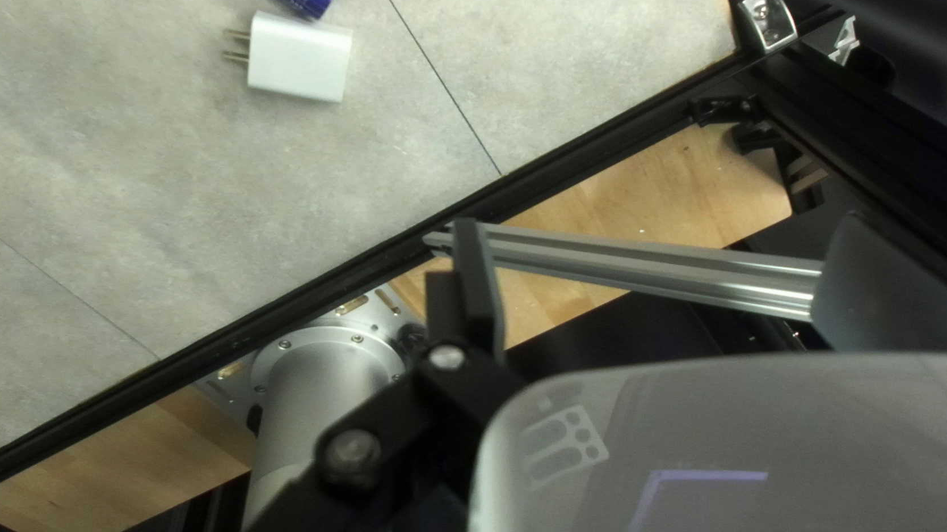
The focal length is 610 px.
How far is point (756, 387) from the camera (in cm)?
7.8
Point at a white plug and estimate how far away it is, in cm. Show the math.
Pixel: (295, 58)
Edge pixels: (279, 92), (292, 20)
Size in pixels = √((292 − 279)² + (92 − 20)²) = 73 px
True size ≈ 3.9 cm
Depth = focal length × true size ÷ size in pixels = 610 × 3.9 ÷ 73 = 32.6 cm
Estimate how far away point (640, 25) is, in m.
0.354
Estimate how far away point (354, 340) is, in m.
0.480
